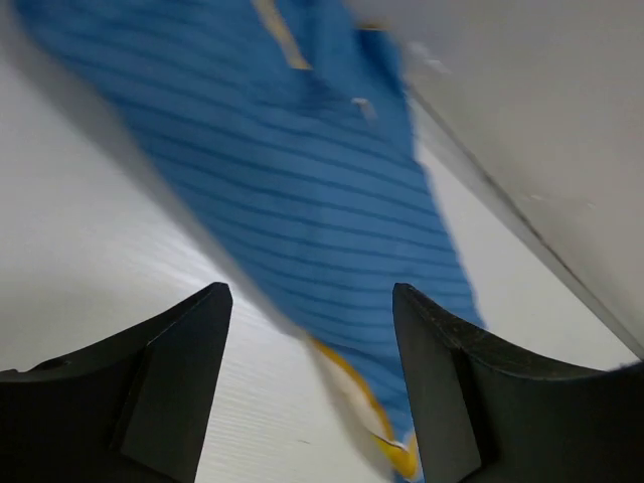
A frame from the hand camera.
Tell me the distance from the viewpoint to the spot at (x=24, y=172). 18.2 centimeters.
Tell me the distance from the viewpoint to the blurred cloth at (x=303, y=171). 26.2 centimeters.
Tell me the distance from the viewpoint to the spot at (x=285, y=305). 25.4 centimeters.
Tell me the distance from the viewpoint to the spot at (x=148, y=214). 21.3 centimeters.
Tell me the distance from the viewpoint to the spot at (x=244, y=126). 24.0 centimeters.
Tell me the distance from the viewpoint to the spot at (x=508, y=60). 29.9 centimeters.
